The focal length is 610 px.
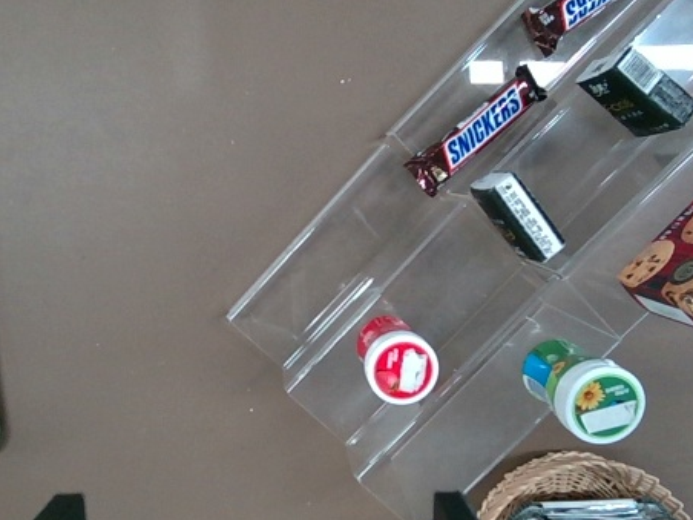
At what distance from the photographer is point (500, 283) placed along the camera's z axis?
1.984ft

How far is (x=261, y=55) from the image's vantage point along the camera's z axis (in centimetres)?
56.7

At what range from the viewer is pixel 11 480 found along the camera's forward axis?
1.962ft

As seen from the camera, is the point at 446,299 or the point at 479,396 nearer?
the point at 479,396

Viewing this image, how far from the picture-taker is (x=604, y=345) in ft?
1.712

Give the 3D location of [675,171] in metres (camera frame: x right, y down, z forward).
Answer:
(0.247, -0.067, 0.487)

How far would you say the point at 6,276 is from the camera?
575 mm

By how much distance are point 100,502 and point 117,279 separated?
242 mm

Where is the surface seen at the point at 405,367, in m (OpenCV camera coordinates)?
(0.039, 0.072, 0.408)

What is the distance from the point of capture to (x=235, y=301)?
59.1 cm

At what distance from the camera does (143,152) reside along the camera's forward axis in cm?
56.9

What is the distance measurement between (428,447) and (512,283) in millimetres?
179

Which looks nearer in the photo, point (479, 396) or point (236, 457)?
point (479, 396)

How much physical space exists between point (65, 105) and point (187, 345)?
25.5cm

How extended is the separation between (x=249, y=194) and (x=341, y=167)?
3.58 inches

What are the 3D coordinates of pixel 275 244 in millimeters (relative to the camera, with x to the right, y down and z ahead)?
(-69, -15, 588)

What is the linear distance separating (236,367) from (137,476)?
15.6 centimetres

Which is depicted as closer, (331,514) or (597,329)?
(597,329)

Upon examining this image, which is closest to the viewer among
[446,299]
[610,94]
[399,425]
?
[610,94]

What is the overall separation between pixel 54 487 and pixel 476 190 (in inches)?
20.57

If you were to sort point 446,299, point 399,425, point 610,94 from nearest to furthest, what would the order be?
point 610,94 < point 399,425 < point 446,299

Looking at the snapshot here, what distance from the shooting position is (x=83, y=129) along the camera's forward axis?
22.17 inches

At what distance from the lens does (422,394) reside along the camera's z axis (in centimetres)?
40.9
